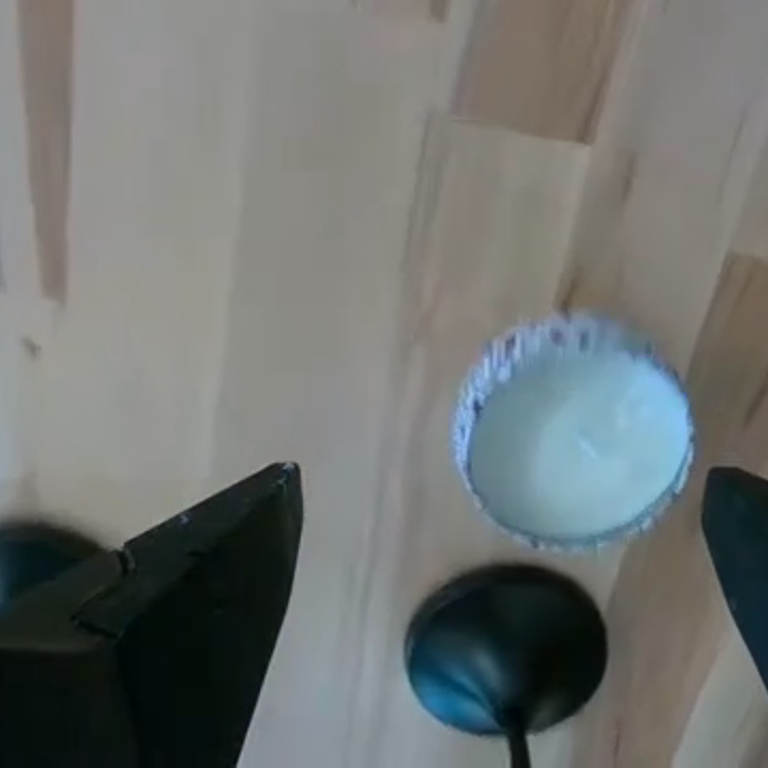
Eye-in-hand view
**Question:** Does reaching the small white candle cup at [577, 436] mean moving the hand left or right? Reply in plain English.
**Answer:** In this image, the small white candle cup at [577, 436] sits on the gripper's right.

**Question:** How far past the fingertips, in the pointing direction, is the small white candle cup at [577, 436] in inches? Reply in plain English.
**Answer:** Depth-wise, along the approach, the small white candle cup at [577, 436] lies in front of the fingers by 2.7 inches.

